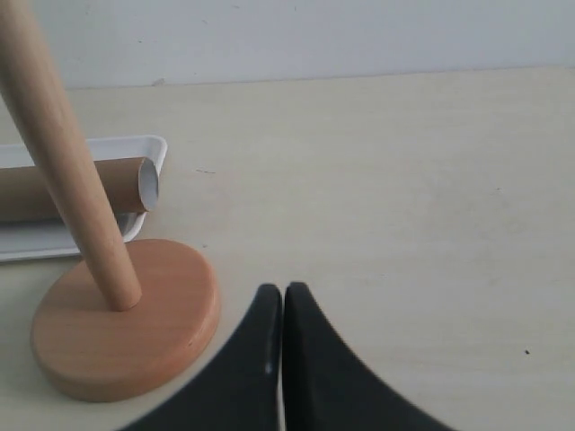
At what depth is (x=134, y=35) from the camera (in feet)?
2.06

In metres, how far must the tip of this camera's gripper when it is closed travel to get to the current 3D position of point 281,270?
0.23

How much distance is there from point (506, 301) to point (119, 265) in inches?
10.36

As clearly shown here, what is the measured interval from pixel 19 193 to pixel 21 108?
0.700 feet

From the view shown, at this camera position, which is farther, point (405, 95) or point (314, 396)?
point (405, 95)

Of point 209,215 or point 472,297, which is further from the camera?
point 209,215

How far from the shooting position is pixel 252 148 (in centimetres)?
50.7

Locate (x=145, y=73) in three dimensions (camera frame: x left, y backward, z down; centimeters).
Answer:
(21.0, -66.2, -18.3)

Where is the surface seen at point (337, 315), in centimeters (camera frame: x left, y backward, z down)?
(-3.6, -31.4, 8.5)

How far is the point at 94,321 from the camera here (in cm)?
29.9

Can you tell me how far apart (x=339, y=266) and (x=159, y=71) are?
0.45 m

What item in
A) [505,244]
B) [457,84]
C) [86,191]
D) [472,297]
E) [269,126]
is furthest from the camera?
[457,84]

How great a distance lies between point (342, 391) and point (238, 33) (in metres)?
0.61

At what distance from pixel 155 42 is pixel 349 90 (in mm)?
282

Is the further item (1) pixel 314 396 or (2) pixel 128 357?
(2) pixel 128 357

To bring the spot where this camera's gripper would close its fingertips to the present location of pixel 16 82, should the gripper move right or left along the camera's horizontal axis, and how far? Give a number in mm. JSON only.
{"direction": "left", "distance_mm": 118}

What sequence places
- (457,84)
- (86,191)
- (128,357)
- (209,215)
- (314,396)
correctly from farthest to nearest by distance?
(457,84) > (209,215) > (128,357) > (86,191) > (314,396)

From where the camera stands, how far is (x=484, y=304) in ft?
1.02

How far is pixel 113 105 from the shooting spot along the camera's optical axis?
0.63 meters

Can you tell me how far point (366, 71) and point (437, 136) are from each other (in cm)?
19.2

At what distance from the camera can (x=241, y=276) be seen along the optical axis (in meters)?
0.35

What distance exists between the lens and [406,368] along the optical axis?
0.28m

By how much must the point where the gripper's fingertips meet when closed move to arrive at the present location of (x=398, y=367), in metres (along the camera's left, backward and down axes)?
(-0.071, -0.159, 0.076)

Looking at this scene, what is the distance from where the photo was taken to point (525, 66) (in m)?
0.63

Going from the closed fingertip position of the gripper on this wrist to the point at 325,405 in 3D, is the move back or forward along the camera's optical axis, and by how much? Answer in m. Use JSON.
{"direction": "back", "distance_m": 0.055}

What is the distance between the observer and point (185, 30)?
0.62 m

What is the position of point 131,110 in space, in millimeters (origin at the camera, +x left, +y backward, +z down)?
(212, -611, -117)
